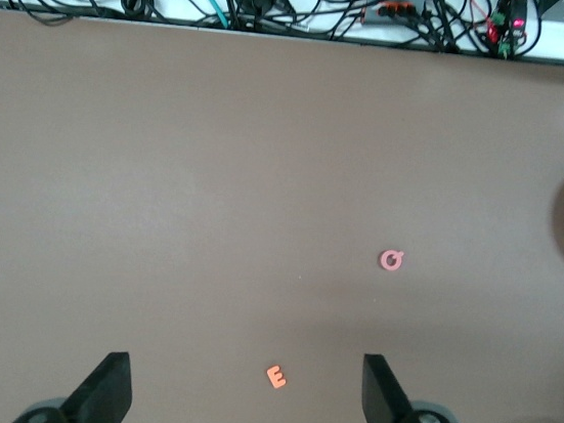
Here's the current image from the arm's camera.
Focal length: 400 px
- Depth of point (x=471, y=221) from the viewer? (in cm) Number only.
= 66.1
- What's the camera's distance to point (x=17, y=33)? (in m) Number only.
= 0.645
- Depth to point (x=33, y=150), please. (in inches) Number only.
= 24.8
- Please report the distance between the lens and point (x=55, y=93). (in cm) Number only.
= 64.0
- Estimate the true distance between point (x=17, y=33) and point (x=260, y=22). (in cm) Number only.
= 39.8
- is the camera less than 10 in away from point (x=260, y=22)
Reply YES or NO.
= NO
